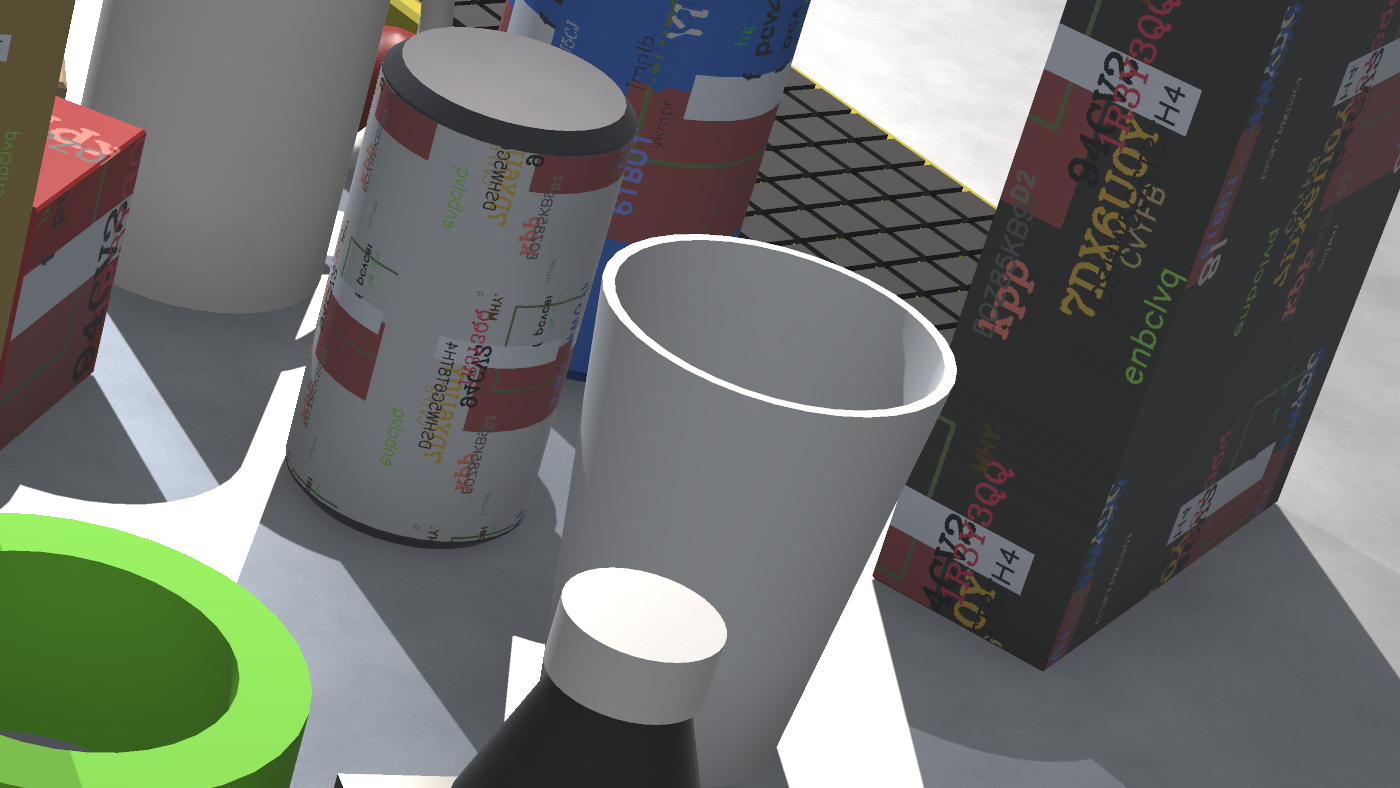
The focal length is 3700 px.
The cup located at 747,458 vs the spot at pixel 340,44, which is nearer the lens? Use a full sentence.
Of the cup located at 747,458 and the spot at pixel 340,44, the lower depth value goes to the cup located at 747,458.

Next: the spot at pixel 1335,346 or the can located at 458,286, which is closer to the camera? Use a full sentence.
When the spot at pixel 1335,346 and the can located at 458,286 are compared by distance to the camera, the closer is the can located at 458,286.

Which is nearer to the camera, would you say: the spot at pixel 334,42 or the spot at pixel 230,785? Use a full sentence.
Out of the spot at pixel 334,42 and the spot at pixel 230,785, closest to the camera is the spot at pixel 230,785.

